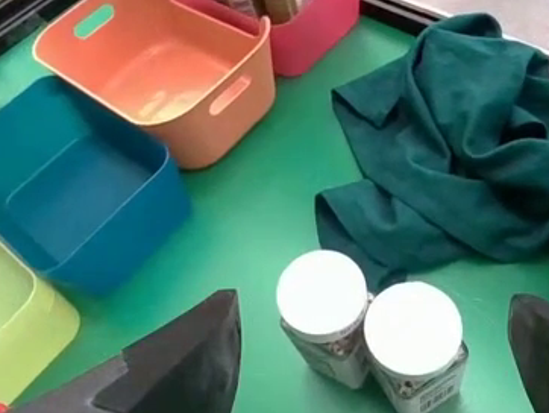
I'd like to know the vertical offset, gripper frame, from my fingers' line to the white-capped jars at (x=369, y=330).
Down: 7.0 cm

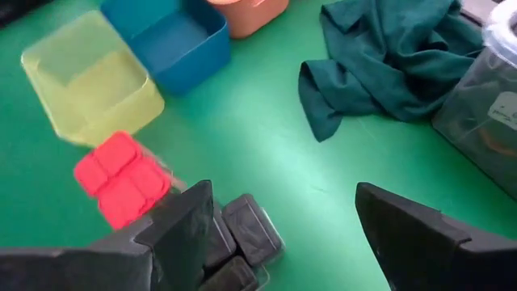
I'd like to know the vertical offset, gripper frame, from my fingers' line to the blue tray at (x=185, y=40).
Up: 7.0 cm

